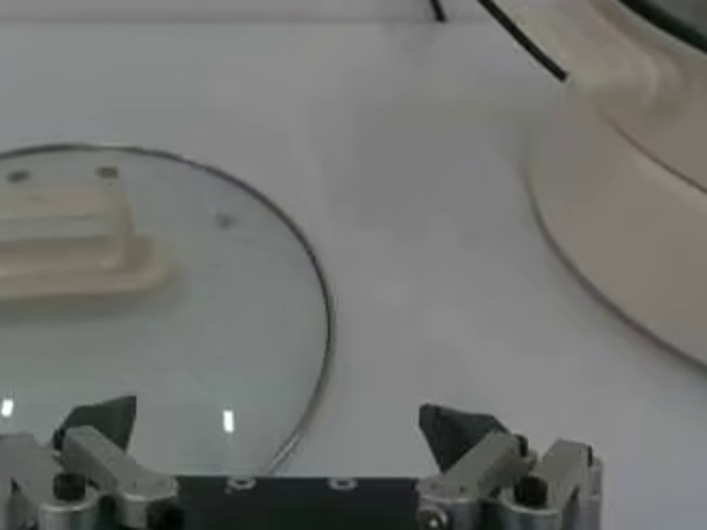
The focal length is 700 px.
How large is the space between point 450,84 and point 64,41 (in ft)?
1.032

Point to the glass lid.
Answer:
(260, 330)

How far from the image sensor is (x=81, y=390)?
304mm

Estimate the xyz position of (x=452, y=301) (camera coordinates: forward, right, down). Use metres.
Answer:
(0.392, 0.051, 0.019)

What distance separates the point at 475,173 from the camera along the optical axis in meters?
0.482

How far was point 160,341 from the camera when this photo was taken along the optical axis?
0.331 meters

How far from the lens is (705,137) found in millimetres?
323

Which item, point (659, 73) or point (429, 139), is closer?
point (659, 73)

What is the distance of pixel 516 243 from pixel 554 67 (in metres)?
0.193

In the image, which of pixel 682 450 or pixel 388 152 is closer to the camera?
pixel 682 450

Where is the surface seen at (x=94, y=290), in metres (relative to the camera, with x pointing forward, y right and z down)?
(0.313, -0.120, 0.012)

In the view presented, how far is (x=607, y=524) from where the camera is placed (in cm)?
31.0

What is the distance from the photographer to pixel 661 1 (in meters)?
0.324

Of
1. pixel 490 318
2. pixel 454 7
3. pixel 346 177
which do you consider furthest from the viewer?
pixel 454 7

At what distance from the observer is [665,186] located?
1.138 feet

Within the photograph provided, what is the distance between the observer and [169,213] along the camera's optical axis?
0.397 m

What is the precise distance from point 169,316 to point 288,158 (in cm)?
16.4

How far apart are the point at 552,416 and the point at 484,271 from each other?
9.6 cm
